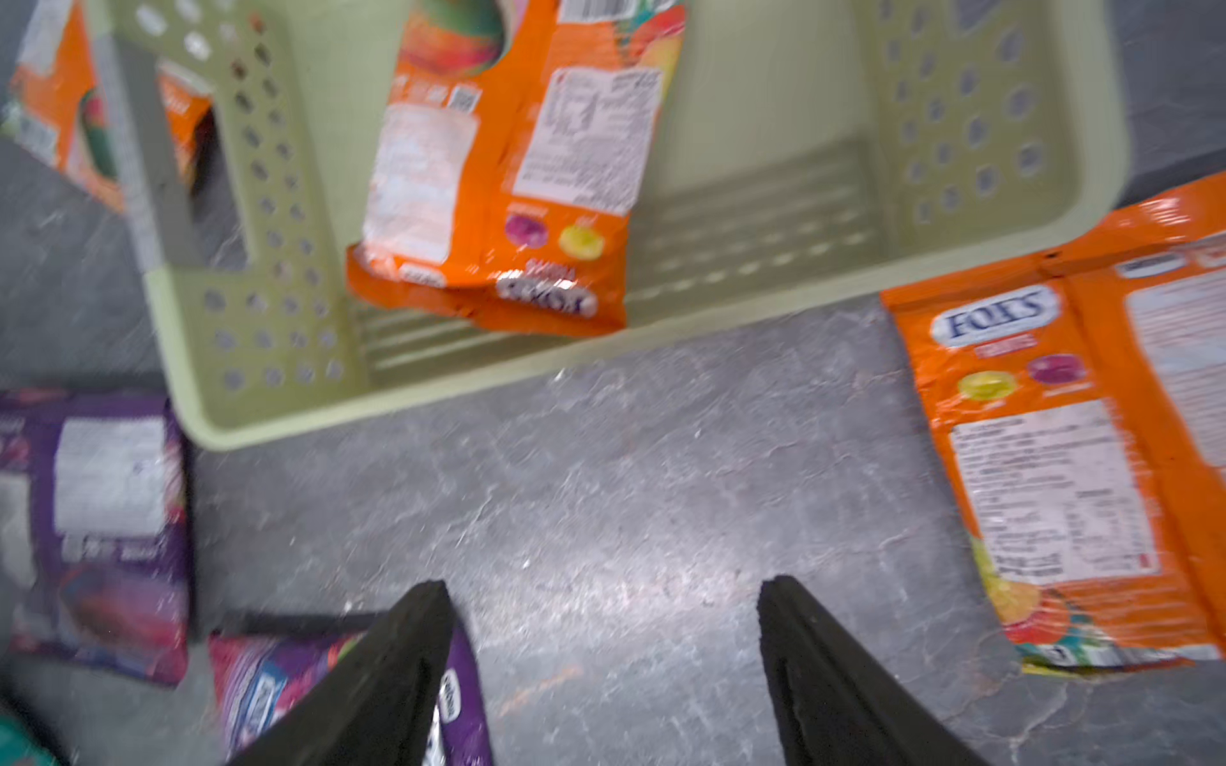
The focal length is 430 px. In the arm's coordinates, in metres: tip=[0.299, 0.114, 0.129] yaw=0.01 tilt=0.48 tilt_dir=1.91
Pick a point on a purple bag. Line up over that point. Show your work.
Purple bag: at (96, 549)
Spot straight below the gripper: (646, 478)
Error right in the picture: about -0.304 m
Error up in the picture: about -0.046 m
Picture right, in the arm's axes = (cos(yaw), sin(yaw)) = (cos(0.01), sin(0.01)) = (1.000, 0.010)
Picture up, in the arm's axes = (-sin(yaw), cos(yaw)) = (-0.010, 1.000)
Move = error right * picture right + error up * picture up = -0.304 * (1.000, 0.010) + (-0.046) * (-0.010, 1.000) = (-0.304, -0.049) m
Goal = tip + move = (0.299, 0.114) + (-0.304, -0.049) = (-0.005, 0.065) m
Length of the move = sqrt((-0.304)^2 + (-0.049)^2) = 0.308 m
Already lined up (within 0.02 m)? 0.308 >= 0.02, so no
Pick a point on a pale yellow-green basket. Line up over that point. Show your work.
Pale yellow-green basket: at (887, 142)
Spot straight below the gripper: (646, 478)
Error right in the picture: about 0.103 m
Error up in the picture: about 0.142 m
Picture right, in the arm's axes = (cos(yaw), sin(yaw)) = (cos(0.01), sin(0.01)) = (1.000, 0.010)
Picture up, in the arm's axes = (-sin(yaw), cos(yaw)) = (-0.010, 1.000)
Move = error right * picture right + error up * picture up = 0.103 * (1.000, 0.010) + 0.142 * (-0.010, 1.000) = (0.102, 0.143) m
Goal = tip + move = (0.299, 0.114) + (0.102, 0.143) = (0.401, 0.257) m
Length of the move = sqrt(0.102^2 + 0.143^2) = 0.176 m
Already lined up (within 0.02 m)? 0.176 >= 0.02, so no
